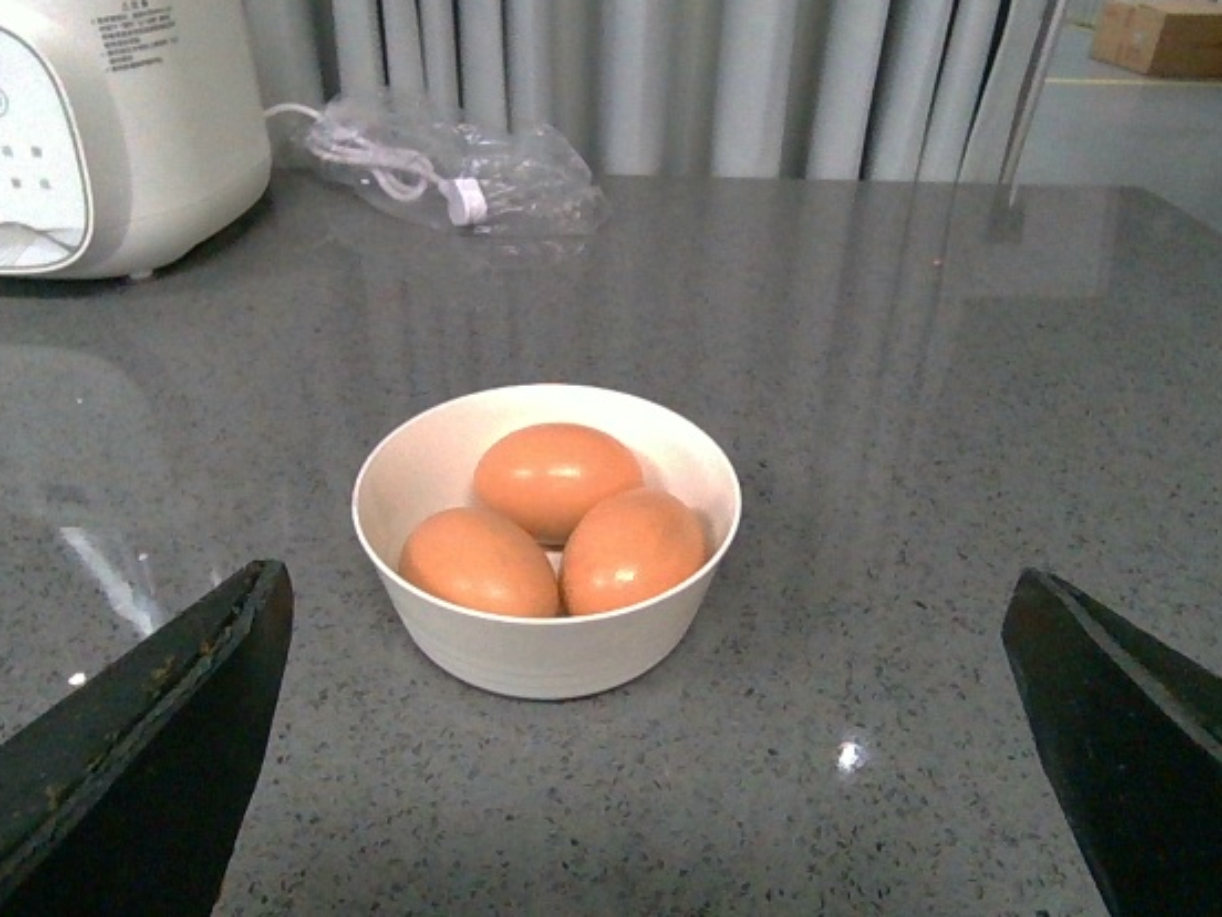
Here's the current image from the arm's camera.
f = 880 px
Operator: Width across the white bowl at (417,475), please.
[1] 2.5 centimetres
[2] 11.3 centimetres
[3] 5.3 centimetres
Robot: [2]
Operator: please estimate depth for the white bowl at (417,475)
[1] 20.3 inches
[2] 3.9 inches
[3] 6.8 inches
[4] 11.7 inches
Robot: [4]
